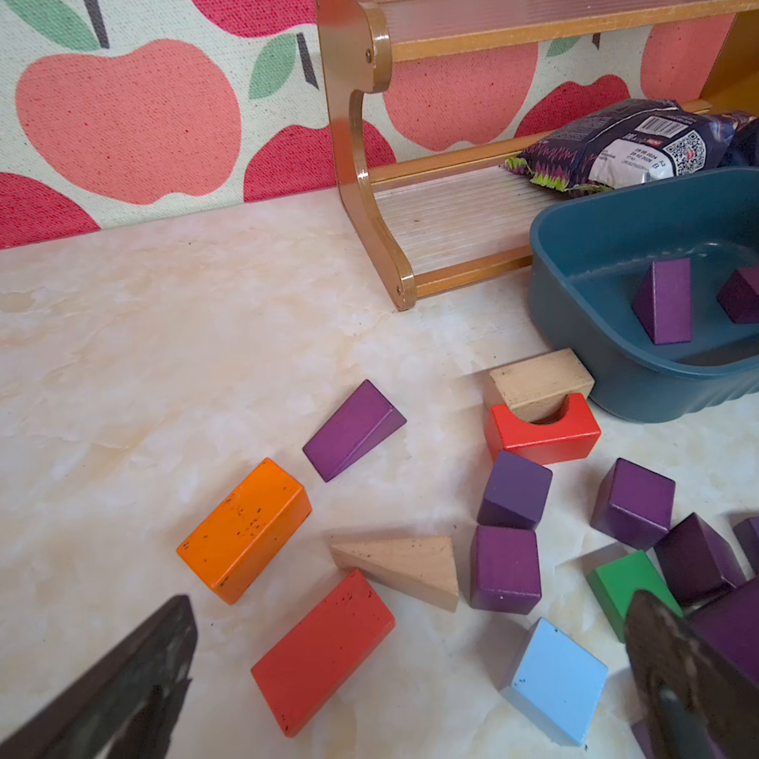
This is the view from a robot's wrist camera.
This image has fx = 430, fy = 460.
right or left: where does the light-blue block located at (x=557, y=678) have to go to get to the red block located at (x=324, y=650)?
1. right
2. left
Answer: 2. left
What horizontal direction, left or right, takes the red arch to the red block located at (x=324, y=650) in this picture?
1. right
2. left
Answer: 2. left
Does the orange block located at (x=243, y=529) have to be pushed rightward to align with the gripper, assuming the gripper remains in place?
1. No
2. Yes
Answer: 2. Yes
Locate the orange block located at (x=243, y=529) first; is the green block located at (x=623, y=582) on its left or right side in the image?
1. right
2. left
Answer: 1. right
